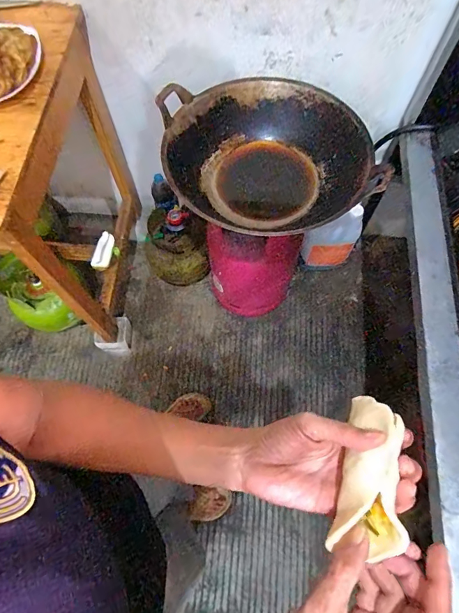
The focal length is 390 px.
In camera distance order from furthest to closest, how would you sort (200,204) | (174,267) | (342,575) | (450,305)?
(174,267), (200,204), (450,305), (342,575)

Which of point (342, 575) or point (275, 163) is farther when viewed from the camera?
point (275, 163)

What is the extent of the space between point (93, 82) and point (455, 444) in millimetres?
1147

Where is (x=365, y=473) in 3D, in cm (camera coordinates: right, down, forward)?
(9.6, 11.8, 27.5)

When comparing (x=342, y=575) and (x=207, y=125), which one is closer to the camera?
(x=342, y=575)

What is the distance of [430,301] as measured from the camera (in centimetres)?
83.2

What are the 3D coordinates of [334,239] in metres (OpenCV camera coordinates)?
(0.348, -0.224, 1.290)

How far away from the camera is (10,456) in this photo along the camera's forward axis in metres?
0.21

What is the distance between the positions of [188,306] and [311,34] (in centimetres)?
91.5

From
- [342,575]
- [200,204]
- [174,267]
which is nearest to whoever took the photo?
[342,575]

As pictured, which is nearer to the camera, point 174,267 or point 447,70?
point 447,70

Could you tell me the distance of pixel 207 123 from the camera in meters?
0.97

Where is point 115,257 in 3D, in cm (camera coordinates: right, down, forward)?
(-40.6, -17.5, 138.2)

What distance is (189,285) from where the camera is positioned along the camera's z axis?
1.46m

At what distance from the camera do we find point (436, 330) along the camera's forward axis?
808 millimetres

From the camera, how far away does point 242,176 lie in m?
1.02

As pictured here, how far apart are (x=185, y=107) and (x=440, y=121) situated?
59.9cm

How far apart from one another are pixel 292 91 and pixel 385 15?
23.4 centimetres

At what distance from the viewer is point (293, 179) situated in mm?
1031

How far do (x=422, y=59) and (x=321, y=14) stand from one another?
0.25 metres

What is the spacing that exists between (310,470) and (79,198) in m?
1.35

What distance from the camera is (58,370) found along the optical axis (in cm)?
145.1

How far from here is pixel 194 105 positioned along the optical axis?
92.2cm
